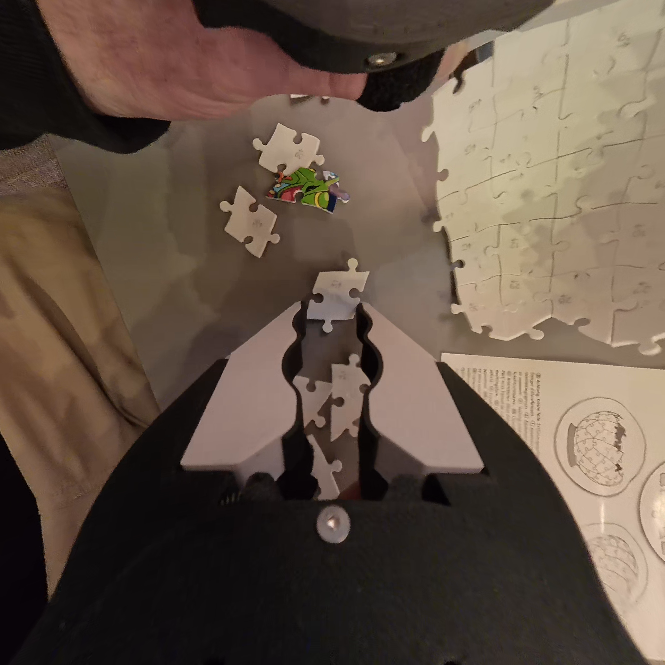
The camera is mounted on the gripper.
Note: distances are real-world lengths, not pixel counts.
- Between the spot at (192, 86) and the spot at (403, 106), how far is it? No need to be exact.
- ~0.14m
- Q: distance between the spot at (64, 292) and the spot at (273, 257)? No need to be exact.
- ~0.13m
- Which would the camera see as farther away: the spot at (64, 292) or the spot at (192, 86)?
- the spot at (64, 292)
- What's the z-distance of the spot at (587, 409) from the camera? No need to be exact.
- ~0.15m
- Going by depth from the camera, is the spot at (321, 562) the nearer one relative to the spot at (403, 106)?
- yes
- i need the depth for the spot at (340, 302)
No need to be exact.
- ~0.16m
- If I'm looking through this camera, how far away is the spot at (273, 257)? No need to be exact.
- ~0.16m
